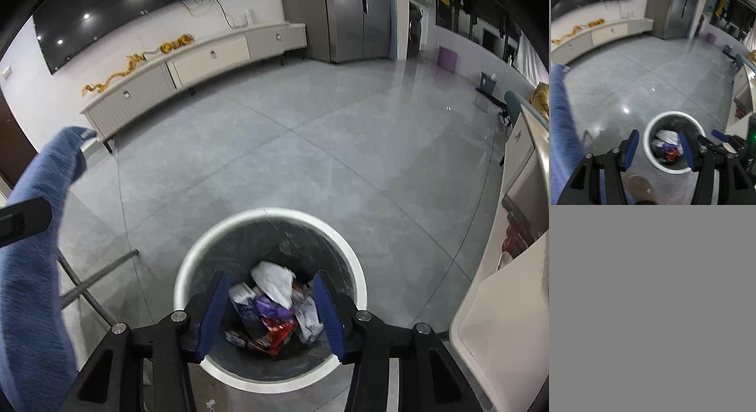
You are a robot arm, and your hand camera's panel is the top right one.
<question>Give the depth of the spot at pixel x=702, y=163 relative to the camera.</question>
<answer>It's about 6.4 centimetres away.</answer>
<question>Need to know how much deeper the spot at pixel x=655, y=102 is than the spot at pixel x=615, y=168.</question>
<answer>Close to 67.8 centimetres.</answer>
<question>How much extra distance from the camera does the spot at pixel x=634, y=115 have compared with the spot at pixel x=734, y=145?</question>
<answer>Roughly 50.7 centimetres farther from the camera.</answer>
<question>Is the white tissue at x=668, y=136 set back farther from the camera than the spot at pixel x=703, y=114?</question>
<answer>No.</answer>
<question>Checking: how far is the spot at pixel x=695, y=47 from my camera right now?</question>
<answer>Around 168.4 centimetres.</answer>
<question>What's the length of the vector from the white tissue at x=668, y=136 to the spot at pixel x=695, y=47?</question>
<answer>Roughly 201.2 centimetres in a straight line.</answer>
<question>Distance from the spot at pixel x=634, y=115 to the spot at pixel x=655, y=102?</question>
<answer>Looks like 19.6 centimetres.</answer>
